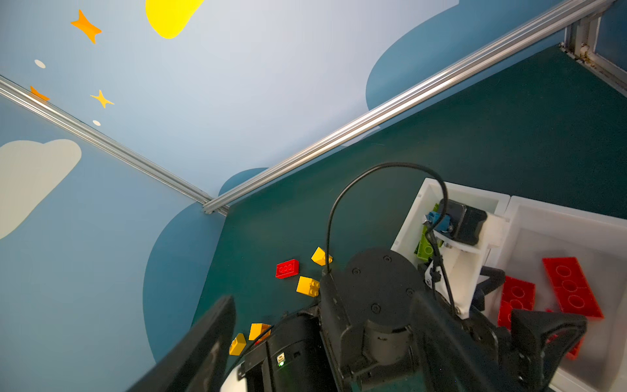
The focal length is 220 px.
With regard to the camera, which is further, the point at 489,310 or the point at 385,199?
the point at 385,199

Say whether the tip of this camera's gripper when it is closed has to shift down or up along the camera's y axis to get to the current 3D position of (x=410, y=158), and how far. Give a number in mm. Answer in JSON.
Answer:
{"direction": "up", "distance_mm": 99}

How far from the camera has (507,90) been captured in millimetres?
464

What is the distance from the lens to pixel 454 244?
0.22 meters

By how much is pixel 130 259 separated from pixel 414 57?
0.99 m

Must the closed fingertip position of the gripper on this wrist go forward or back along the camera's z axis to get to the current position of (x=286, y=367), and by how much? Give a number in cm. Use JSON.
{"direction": "forward", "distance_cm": 7.6}

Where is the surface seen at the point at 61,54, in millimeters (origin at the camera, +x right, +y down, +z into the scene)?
(-632, -290, 545)

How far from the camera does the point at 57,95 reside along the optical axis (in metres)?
0.64

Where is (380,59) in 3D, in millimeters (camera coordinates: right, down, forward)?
(152, -260, 508)

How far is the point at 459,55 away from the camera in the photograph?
486 mm

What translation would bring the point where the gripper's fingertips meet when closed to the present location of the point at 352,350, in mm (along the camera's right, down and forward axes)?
(27, 58, 56)

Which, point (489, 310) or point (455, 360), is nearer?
point (455, 360)

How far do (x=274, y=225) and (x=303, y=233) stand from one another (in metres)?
0.15

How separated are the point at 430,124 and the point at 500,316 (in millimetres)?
391

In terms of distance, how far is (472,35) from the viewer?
1.490 ft

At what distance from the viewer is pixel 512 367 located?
0.18 meters

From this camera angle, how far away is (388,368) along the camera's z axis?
165 millimetres

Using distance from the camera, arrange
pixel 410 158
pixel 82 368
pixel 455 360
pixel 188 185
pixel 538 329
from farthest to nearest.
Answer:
pixel 188 185, pixel 82 368, pixel 410 158, pixel 538 329, pixel 455 360

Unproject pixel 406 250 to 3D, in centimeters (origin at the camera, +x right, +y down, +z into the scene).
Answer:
(15.9, 11.3, 38.0)

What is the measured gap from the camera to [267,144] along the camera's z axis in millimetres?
737

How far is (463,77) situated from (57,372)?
3.749 ft

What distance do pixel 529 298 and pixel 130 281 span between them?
968 mm

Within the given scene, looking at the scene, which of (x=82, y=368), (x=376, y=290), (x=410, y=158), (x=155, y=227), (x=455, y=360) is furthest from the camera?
(x=155, y=227)

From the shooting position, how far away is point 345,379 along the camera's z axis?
0.16m

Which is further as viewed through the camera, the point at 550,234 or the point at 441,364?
the point at 550,234

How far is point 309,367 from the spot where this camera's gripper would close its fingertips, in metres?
0.11

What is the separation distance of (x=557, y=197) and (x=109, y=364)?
1074 mm
